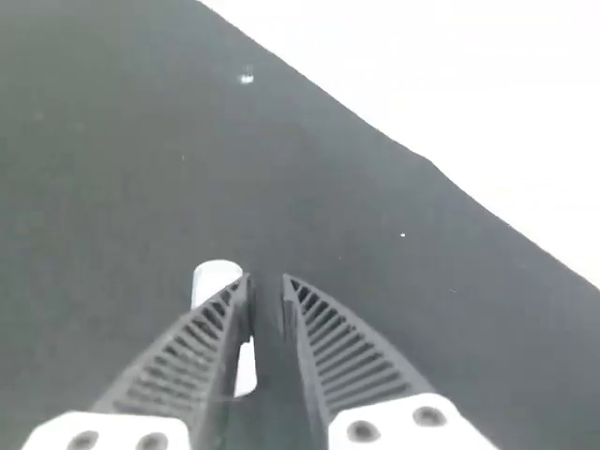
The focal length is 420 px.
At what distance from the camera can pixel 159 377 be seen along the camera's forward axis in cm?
8.9

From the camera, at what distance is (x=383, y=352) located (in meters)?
0.095

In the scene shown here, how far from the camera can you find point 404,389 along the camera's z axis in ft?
0.287

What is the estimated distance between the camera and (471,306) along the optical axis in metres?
0.193

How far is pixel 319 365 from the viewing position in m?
0.095

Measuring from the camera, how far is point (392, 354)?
9.4 cm

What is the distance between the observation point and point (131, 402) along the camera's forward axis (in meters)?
0.083

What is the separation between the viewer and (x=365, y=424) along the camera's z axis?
7.6 cm
